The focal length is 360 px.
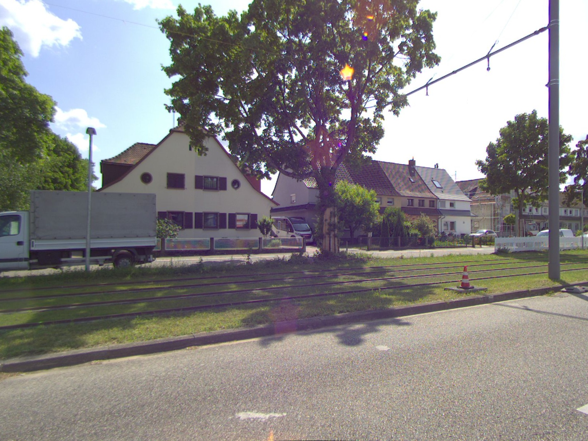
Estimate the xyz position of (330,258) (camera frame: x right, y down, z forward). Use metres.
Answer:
(1.67, 1.61, 16.00)

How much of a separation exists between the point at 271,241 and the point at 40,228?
1790 cm

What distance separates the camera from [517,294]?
330 inches

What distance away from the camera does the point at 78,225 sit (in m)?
12.9

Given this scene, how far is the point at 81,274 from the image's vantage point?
11.4 m

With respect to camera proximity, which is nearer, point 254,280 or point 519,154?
point 254,280

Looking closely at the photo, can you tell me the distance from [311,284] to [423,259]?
29.8ft

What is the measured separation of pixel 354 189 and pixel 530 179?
1523 cm

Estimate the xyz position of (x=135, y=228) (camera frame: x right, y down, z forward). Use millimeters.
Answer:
(-5738, 272, 13660)

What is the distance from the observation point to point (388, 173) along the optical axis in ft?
151

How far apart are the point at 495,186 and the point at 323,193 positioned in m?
15.5

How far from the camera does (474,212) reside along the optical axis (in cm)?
4865

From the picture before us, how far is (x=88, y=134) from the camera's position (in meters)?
12.3

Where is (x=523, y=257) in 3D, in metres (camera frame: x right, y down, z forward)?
(12.15, 1.87, 18.31)

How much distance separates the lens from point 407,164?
49.6m

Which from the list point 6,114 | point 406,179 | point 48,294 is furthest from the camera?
point 406,179

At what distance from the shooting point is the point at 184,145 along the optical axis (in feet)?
92.1

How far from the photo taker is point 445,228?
46.8m

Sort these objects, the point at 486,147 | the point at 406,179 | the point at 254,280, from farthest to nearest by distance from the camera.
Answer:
the point at 406,179 > the point at 486,147 > the point at 254,280

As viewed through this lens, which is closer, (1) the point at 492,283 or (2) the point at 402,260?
(1) the point at 492,283

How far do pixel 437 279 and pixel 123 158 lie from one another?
25.4 metres

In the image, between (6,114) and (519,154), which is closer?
(6,114)

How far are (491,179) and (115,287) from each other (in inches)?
995
